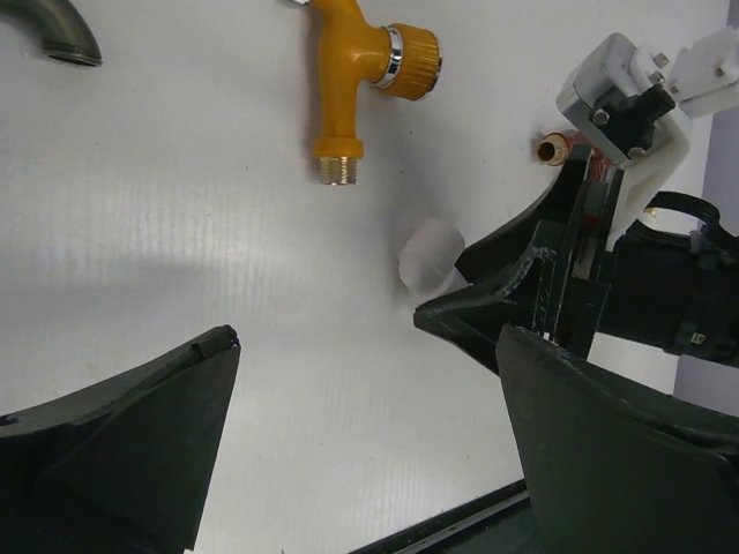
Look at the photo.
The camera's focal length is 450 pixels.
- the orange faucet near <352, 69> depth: 23.1 cm.
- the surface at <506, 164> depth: 36.0 cm.
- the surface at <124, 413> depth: 8.1 cm.
